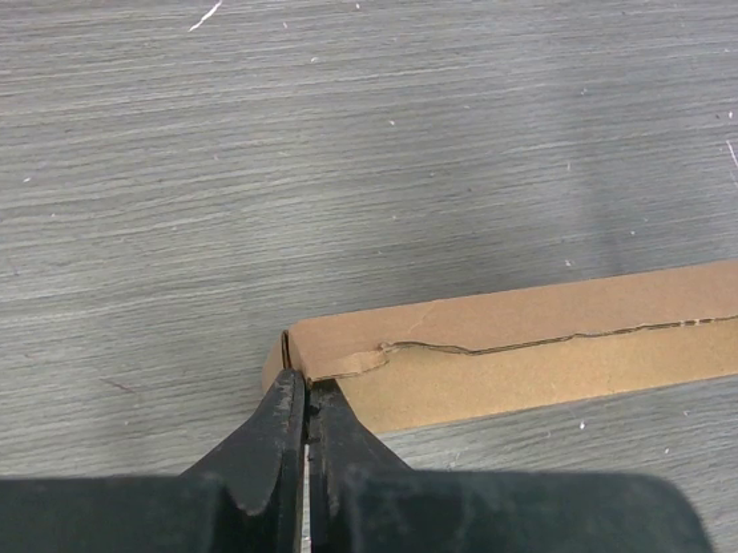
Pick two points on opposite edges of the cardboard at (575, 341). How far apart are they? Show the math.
Physical span ≈ 3.3 cm
Opposite edges: (567, 283), (583, 397)
Span in pixels = sqrt((583 - 567)^2 + (397 - 283)^2) = 115 px
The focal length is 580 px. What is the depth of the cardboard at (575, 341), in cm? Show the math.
Depth = focal length * physical span / span in pixels = 580 * 3.3 / 115 = 16.6 cm
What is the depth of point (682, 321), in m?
0.16
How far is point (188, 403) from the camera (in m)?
0.27
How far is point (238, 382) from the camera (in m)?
0.28
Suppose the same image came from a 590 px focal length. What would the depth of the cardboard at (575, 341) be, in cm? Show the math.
Depth = focal length * physical span / span in pixels = 590 * 3.3 / 115 = 16.9 cm
